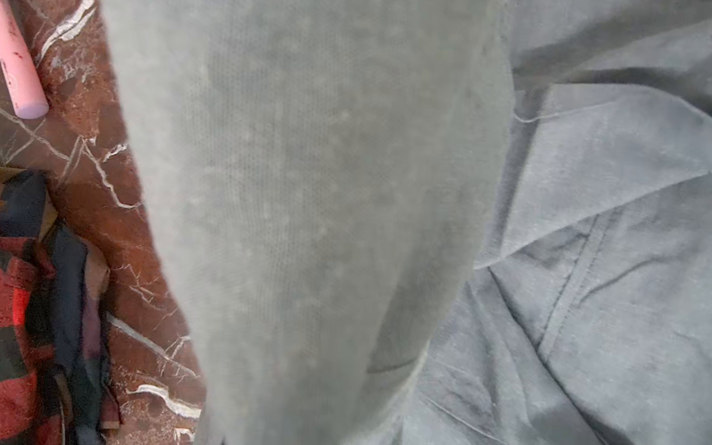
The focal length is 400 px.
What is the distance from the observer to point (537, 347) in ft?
0.679

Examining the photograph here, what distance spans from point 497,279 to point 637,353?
0.057 meters

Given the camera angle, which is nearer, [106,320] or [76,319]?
[76,319]

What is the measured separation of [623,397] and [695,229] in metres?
0.072

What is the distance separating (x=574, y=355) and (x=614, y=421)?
3.0 cm

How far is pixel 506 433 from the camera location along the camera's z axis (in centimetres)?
20.8

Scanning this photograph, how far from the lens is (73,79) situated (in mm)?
294

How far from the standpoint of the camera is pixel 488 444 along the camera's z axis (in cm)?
21.7

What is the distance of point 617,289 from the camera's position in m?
0.194

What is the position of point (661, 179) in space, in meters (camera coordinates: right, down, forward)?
(0.114, -0.016, 0.180)

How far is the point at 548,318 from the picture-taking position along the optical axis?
0.204 metres

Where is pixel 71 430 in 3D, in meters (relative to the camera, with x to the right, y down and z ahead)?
(-0.232, 0.159, 0.302)

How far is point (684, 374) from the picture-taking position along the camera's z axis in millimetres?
193

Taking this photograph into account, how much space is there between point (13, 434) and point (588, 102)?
381 mm

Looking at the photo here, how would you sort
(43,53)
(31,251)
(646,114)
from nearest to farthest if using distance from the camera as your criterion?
(646,114) → (31,251) → (43,53)

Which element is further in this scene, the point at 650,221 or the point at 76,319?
the point at 76,319

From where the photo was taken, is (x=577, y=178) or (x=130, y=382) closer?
(x=577, y=178)

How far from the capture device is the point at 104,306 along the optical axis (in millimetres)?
309

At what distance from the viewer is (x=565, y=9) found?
7.93 inches

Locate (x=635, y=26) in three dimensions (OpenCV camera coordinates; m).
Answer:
(0.114, -0.078, 0.191)

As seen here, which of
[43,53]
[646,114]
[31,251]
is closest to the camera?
[646,114]

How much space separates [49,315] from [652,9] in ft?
1.287

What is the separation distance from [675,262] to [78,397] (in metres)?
0.385
